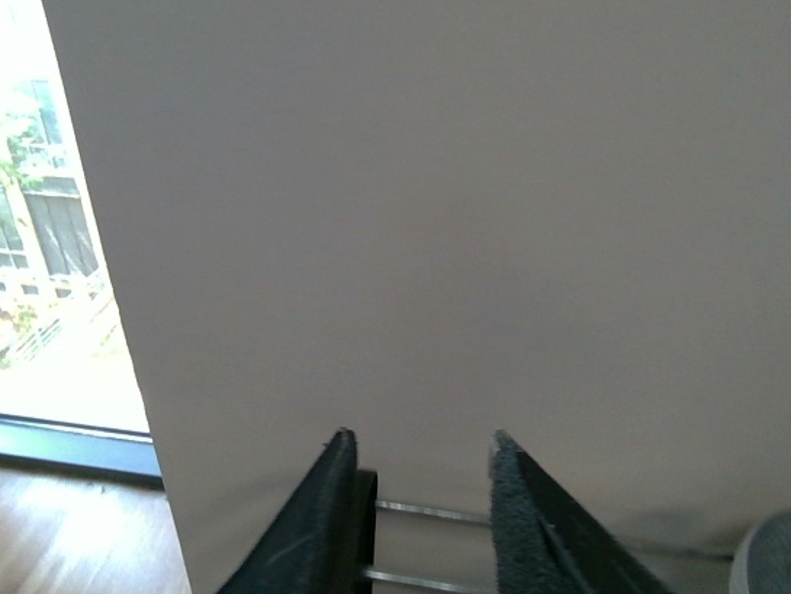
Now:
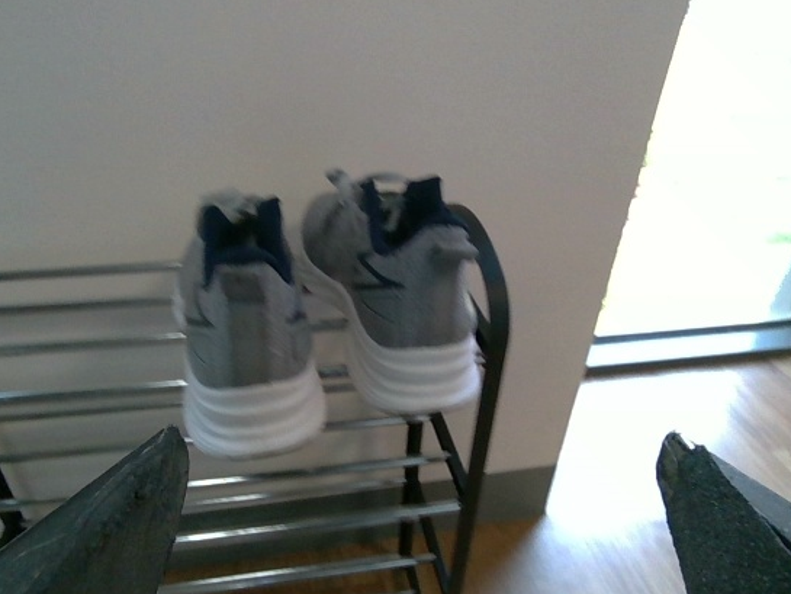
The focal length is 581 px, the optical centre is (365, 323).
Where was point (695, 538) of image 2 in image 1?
on the gripper
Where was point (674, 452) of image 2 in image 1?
on the gripper
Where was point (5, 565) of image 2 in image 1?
on the gripper
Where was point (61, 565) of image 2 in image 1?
on the gripper
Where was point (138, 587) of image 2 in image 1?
on the gripper
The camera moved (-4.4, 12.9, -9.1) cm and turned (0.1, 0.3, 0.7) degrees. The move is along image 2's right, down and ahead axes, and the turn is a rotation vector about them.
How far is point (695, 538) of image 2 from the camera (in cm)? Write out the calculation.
Same point in image 1: it moves with the camera, so can't triangulate
Depth ~ 8.7 cm
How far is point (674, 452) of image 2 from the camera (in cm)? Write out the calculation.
Same point in image 1: it moves with the camera, so can't triangulate
Depth ~ 9.3 cm
